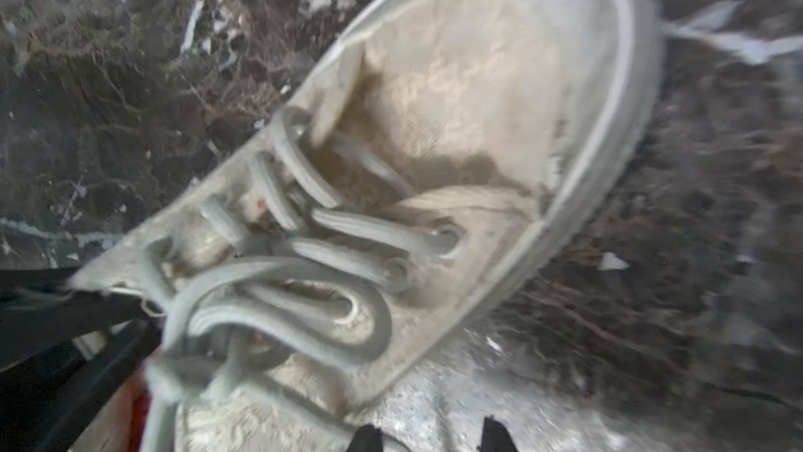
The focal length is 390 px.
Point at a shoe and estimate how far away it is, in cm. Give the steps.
Location: (447, 148)
Opposite edges: (267, 126), (457, 327)
Apparent span = sqrt((457 - 267)**2 + (327 - 126)**2) = 277 px
Actual span ~ 7.3 cm
Distance from the camera = focal length * actual span / apparent span = 390 * 7.3 / 277 = 10.3 cm
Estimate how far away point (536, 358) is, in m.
0.14
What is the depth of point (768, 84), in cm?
12.6
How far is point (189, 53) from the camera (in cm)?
20.1
